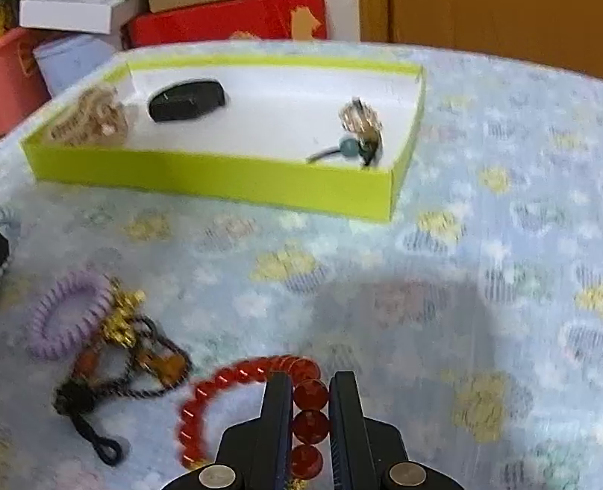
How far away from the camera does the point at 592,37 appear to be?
0.93 m

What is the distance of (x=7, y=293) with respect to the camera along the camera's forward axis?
0.747ft

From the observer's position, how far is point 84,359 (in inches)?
6.97

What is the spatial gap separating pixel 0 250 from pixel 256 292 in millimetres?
125

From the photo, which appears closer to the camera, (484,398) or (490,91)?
(484,398)

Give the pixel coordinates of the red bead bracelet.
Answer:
[235, 379]

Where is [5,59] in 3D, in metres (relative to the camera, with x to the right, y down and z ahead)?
(-0.592, -0.382, 0.730)

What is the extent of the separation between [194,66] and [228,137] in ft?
0.36

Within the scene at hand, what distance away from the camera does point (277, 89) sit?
370mm

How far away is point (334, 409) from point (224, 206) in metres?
0.18

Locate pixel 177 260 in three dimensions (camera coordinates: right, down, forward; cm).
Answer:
(-6.4, 0.8, 23.4)

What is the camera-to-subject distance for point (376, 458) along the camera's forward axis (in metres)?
0.08

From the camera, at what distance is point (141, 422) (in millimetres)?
167

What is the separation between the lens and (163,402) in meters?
0.17

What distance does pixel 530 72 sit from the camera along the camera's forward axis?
39.0 centimetres

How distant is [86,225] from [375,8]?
2.989 feet

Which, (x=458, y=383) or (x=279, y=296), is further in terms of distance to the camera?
(x=279, y=296)

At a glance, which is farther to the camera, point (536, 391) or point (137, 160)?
point (137, 160)
